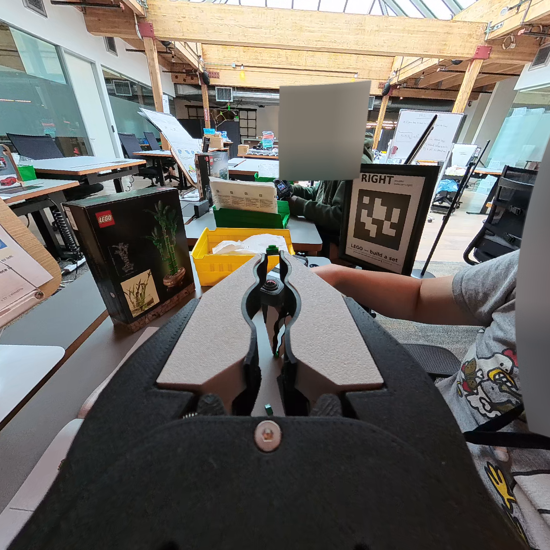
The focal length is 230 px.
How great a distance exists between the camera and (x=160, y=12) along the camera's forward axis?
468.1cm

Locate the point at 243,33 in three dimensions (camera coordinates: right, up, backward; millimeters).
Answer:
(-663, 5010, -4790)

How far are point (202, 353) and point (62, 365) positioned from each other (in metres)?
0.508

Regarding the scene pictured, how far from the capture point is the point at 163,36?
15.941ft

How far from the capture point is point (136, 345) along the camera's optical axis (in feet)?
1.502

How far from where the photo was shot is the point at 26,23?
3.702m

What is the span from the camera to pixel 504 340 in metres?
0.313

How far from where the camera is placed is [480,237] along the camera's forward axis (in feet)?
5.479

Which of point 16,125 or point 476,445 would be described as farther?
point 16,125

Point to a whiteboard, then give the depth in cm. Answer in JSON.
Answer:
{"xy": [410, 131], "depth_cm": 318.5}

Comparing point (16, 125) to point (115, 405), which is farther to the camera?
point (16, 125)

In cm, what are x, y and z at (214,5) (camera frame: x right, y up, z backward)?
(-120.1, 539.7, -461.7)

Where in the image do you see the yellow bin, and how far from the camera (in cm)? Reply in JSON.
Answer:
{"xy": [208, 261], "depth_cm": 60.0}

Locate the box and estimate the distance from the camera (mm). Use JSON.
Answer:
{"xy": [131, 255], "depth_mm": 438}

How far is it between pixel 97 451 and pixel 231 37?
697.4 cm

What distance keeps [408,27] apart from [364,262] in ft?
22.073

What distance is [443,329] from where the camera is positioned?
5.152 ft

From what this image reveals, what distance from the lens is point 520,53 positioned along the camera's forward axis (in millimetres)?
4728

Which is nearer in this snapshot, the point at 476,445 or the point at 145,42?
the point at 476,445

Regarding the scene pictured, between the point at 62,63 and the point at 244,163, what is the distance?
508.2 cm
